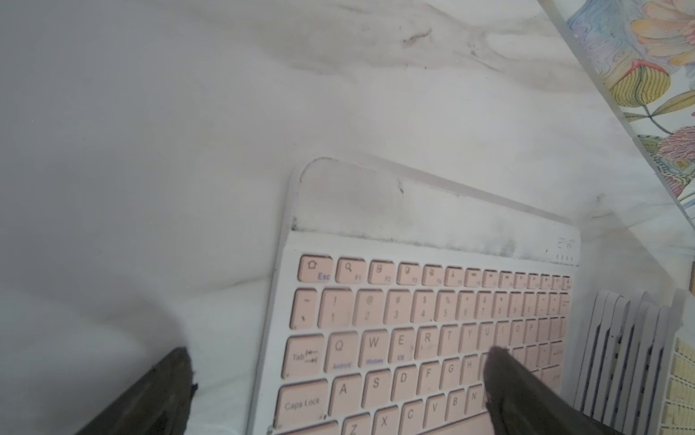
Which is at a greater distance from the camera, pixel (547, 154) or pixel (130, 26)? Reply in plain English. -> Out of pixel (547, 154) and pixel (130, 26), the one further from the camera is pixel (547, 154).
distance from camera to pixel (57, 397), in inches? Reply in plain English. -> Looking through the camera, pixel (57, 397) is about 3 inches away.
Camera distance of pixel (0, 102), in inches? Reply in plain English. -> Seen from the camera, pixel (0, 102) lies at a depth of 3 inches.
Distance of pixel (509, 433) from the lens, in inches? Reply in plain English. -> The distance from the camera to pixel (509, 433) is 3 inches.
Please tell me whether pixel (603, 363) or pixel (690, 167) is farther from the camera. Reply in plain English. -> Of pixel (603, 363) and pixel (690, 167), the more remote from the camera is pixel (690, 167).
